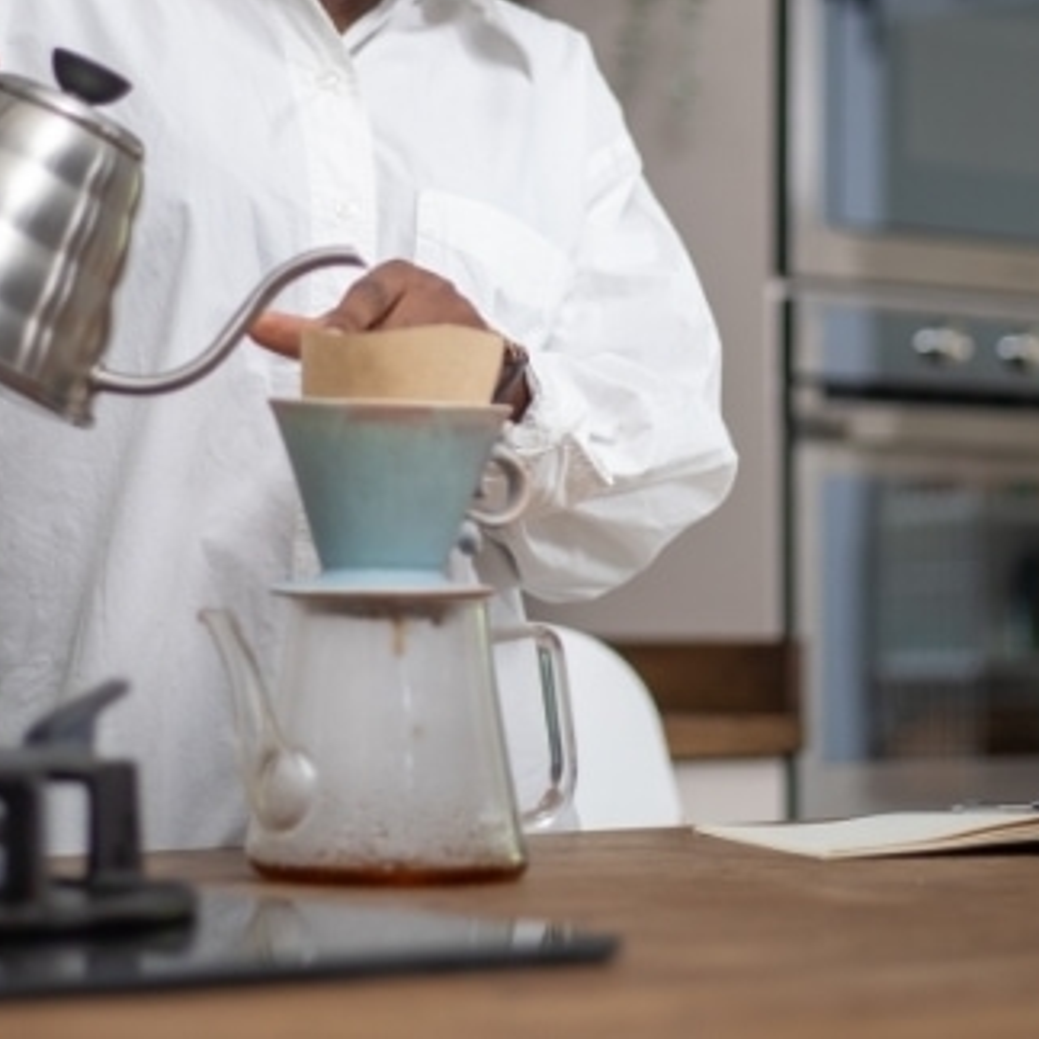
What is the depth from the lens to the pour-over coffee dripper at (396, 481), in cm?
118.8
